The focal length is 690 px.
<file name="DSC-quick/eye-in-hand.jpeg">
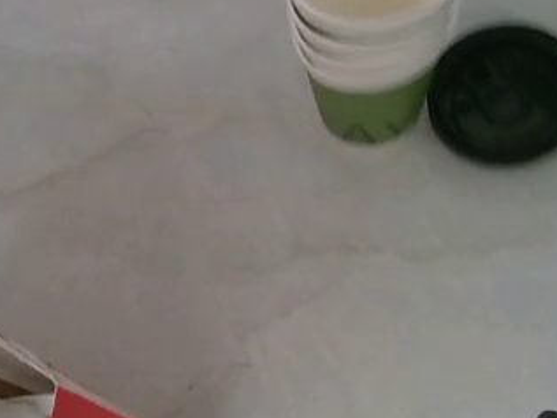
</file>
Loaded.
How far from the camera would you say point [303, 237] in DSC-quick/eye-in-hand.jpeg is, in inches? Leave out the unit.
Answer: 18.0
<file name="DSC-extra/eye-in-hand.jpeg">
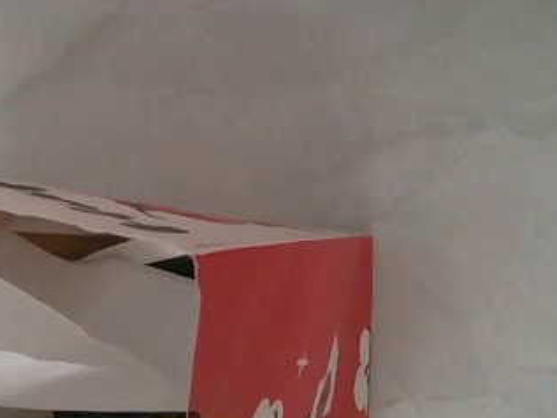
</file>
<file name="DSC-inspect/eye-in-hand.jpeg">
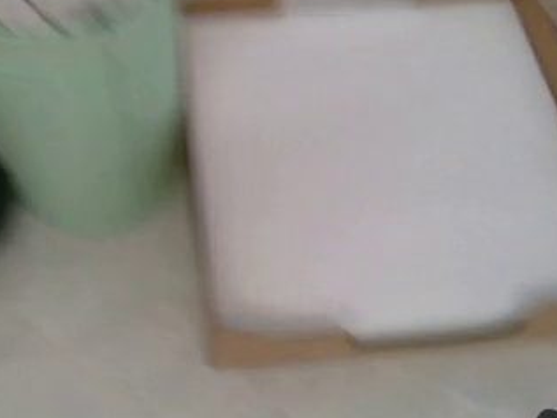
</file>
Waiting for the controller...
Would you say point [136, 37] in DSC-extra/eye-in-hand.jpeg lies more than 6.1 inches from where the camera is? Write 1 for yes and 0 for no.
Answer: 1
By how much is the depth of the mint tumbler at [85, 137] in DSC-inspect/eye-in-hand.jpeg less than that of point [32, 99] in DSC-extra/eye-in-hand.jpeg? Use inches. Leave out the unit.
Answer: 2.5
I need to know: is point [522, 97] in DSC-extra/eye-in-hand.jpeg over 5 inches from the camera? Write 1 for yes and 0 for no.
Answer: 1
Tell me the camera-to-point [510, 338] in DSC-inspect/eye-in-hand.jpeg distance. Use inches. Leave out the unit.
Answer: 14.1
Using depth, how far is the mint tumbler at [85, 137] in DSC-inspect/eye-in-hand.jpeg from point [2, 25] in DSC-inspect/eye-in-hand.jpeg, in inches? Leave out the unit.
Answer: 2.8
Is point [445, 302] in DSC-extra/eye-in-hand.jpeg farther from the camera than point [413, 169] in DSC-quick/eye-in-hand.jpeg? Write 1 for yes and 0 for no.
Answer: 0
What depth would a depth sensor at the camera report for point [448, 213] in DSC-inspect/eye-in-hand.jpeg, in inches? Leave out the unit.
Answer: 13.8
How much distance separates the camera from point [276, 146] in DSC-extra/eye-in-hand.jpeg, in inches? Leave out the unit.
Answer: 13.6
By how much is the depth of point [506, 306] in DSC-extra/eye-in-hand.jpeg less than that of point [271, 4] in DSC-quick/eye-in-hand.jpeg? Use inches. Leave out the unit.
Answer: 8.1
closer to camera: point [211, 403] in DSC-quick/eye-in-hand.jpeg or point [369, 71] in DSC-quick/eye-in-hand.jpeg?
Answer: point [369, 71] in DSC-quick/eye-in-hand.jpeg
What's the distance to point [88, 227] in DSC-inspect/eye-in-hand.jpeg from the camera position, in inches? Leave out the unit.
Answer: 14.7
